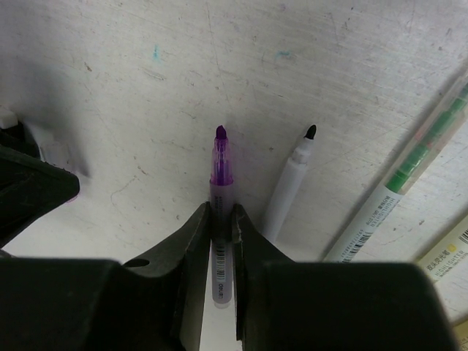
How far is the green-marked pen at (403,182) from where the fingertips are?
[A] 83 millimeters
[B] 38 millimeters
[A]
gap between jaw tips and the uncapped purple pen at (219,176)?
[A] 134 millimeters
[B] 29 millimeters
[C] 62 millimeters
[D] 13 millimeters
[B]
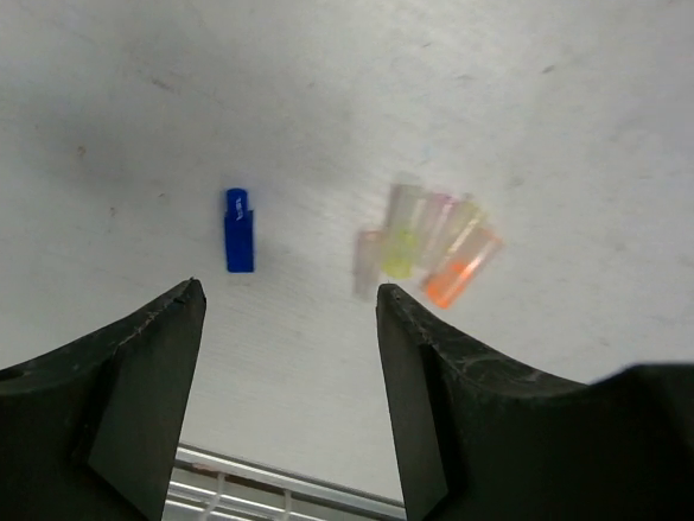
How far is the blue cap at (240,232) from where the fingertips are?
[A] 51 millimeters
[B] 73 millimeters
[A]
